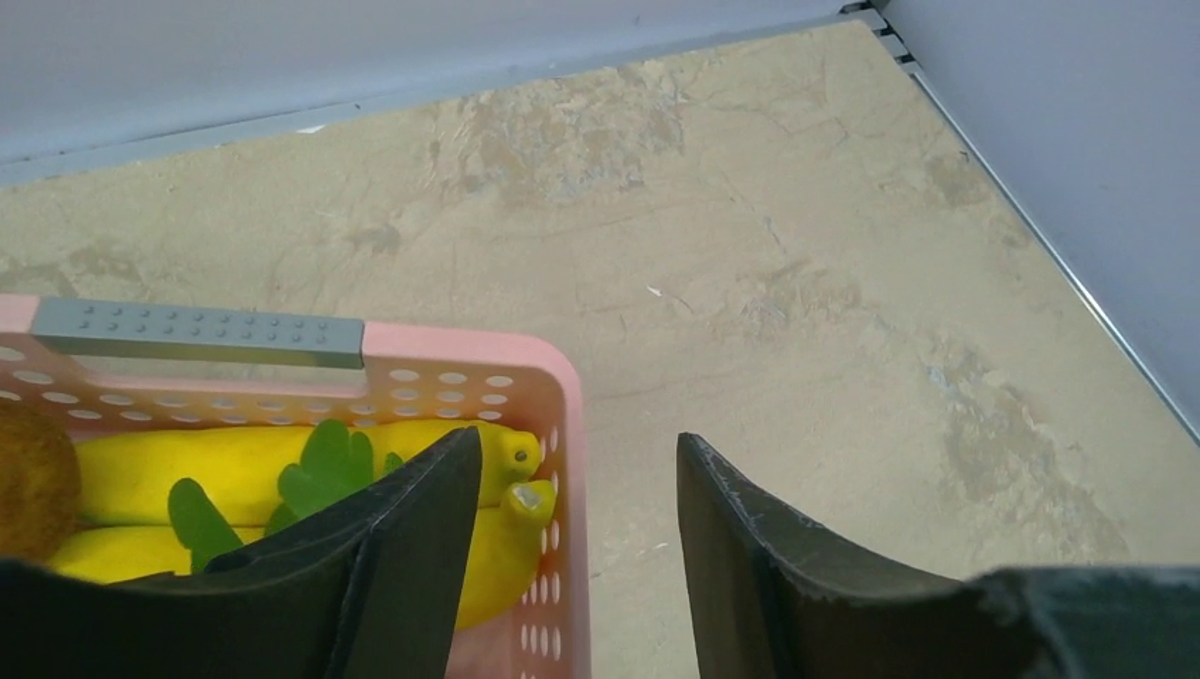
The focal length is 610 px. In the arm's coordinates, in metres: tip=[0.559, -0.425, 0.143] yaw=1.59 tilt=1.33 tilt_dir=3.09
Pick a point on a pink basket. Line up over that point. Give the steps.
Pink basket: at (467, 379)
Where the gripper would land: (547, 484)
Gap right in the image ≈ -0.027 m
Gap up in the image ≈ 0.033 m
Image right, in the arm's axes = (cos(yaw), sin(yaw)) = (cos(1.59), sin(1.59)) = (-0.019, 1.000)
Image up, in the arm's axes = (-sin(yaw), cos(yaw)) = (-1.000, -0.019)
Move = gap right · image right + gap up · image up = -0.027 · (-0.019, 1.000) + 0.033 · (-1.000, -0.019) = (-0.032, -0.028) m
New position = tip + move = (0.559, -0.425) + (-0.032, -0.028) = (0.527, -0.453) m
Distance to move = √((-0.032)² + (-0.028)²) = 0.043 m
Lined up before moving (within 0.02 m)? 0.043 ≥ 0.02, so no
